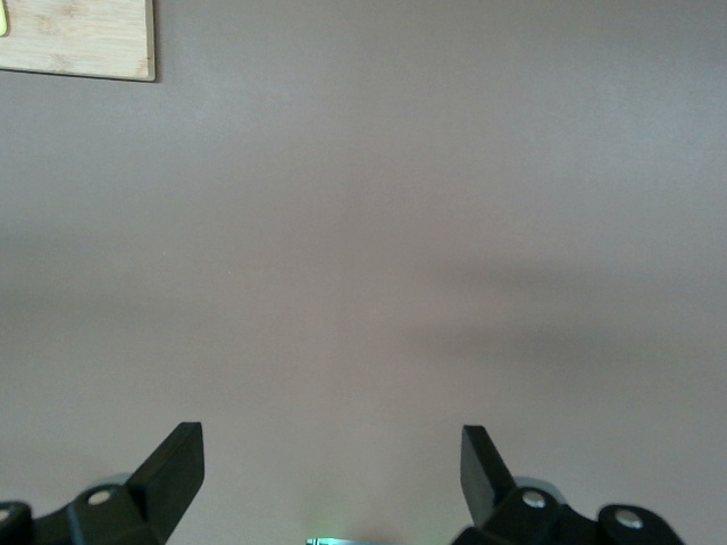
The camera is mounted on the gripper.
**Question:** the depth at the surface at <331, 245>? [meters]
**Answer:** Relative to the camera, the surface at <331, 245> sits at a depth of 0.549 m.

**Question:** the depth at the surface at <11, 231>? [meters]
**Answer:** Relative to the camera, the surface at <11, 231> sits at a depth of 0.548 m.

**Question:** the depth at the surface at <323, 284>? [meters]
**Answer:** Relative to the camera, the surface at <323, 284> sits at a depth of 0.562 m.

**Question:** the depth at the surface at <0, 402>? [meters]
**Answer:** Relative to the camera, the surface at <0, 402> sits at a depth of 0.610 m.

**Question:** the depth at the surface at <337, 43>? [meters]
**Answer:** Relative to the camera, the surface at <337, 43> sits at a depth of 0.490 m.

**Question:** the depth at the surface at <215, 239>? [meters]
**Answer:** Relative to the camera, the surface at <215, 239> sits at a depth of 0.548 m.

